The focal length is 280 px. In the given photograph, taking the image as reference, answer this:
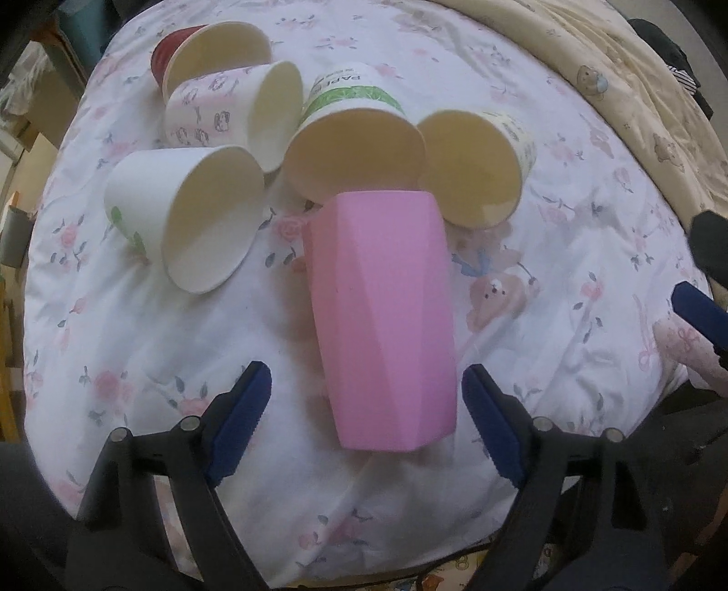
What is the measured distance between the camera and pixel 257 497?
0.353 ft

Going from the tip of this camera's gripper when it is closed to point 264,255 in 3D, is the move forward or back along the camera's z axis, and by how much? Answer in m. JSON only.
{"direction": "forward", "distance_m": 0.021}

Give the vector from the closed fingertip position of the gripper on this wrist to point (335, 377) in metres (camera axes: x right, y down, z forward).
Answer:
(-0.011, -0.003, -0.032)

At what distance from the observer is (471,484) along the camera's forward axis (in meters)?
0.118

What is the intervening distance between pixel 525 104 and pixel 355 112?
0.232m

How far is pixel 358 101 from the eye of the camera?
104 millimetres

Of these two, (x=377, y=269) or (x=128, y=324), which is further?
(x=128, y=324)

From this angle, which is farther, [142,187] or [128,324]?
[128,324]

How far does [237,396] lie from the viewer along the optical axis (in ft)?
0.271

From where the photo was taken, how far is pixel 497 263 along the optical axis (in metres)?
0.159

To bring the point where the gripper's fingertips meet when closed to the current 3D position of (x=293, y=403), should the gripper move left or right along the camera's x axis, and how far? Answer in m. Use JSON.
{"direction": "left", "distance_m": 0.036}

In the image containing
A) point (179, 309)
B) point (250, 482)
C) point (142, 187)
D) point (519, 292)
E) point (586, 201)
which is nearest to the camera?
point (142, 187)

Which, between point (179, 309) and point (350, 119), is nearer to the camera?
point (350, 119)

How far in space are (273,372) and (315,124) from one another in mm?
120

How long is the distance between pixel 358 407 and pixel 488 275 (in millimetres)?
111

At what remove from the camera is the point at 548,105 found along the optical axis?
0.209 m

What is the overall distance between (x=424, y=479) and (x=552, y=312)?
13.1 cm

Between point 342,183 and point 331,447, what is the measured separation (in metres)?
0.138

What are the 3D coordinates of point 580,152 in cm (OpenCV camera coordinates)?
(21.9, -14.2, 19.7)

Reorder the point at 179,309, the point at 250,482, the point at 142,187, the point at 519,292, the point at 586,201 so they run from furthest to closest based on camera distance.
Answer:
the point at 586,201 > the point at 519,292 > the point at 179,309 > the point at 250,482 > the point at 142,187

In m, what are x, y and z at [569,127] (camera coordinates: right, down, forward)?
(0.221, -0.178, 0.204)

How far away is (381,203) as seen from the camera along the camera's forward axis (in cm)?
10.0

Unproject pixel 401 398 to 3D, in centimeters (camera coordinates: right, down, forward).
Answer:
(1.2, 3.6, 9.0)

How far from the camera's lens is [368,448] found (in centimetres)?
9.2

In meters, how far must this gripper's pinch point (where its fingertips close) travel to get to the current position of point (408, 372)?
0.043

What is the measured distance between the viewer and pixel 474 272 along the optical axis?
0.513 ft

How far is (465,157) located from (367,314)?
0.097m
